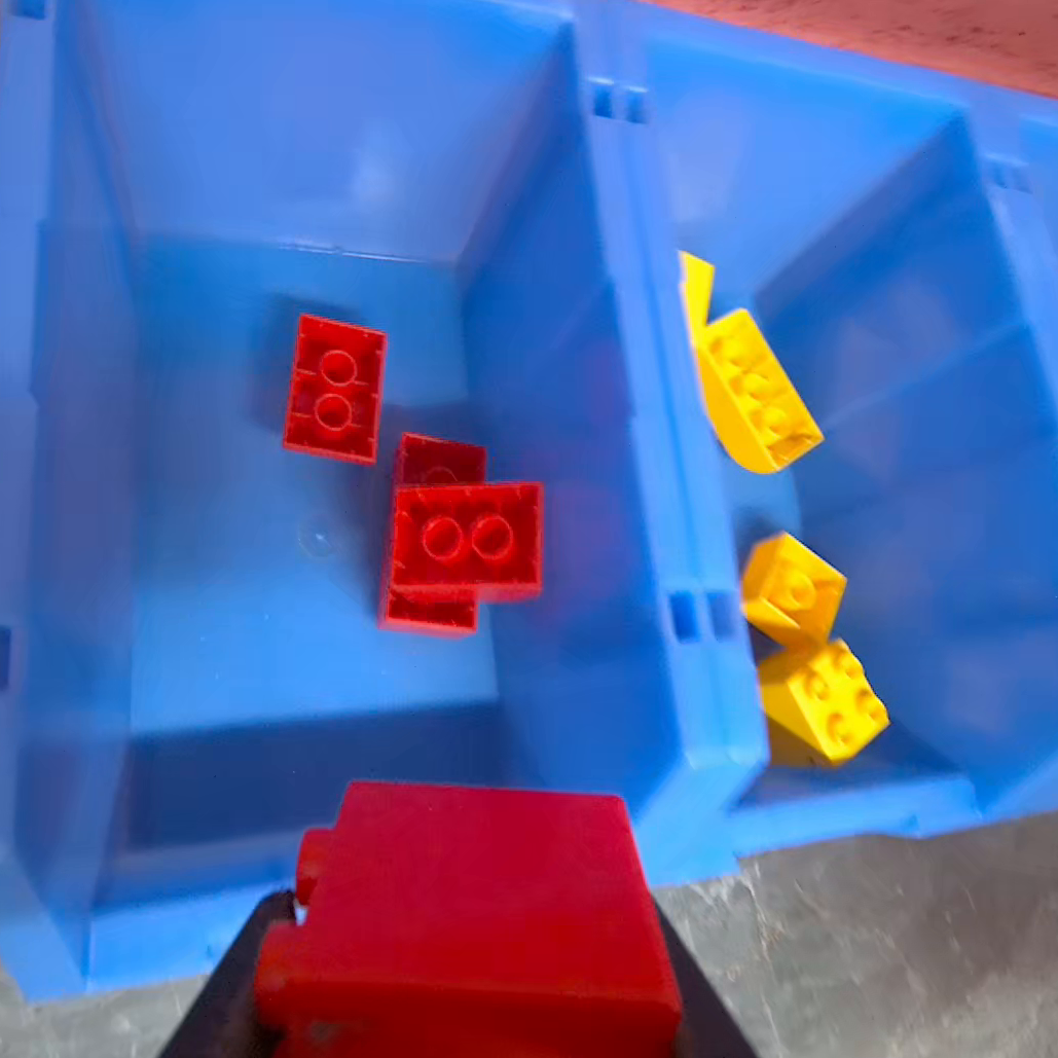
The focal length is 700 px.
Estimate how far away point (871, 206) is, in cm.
27.1
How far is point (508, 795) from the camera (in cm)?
9.4
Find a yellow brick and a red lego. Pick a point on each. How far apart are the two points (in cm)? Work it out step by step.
Yellow brick: pixel (819, 699), depth: about 24.9 cm
Red lego: pixel (339, 352), depth: about 24.4 cm
Difference across the image: about 20.6 cm
Depth difference = 24.9 - 24.4 = 0.5 cm
Straight-line distance = sqrt(difference across the image^2 + depth difference^2) = sqrt(20.6^2 + 0.5^2) = 20.6 cm
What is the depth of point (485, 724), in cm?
25.4
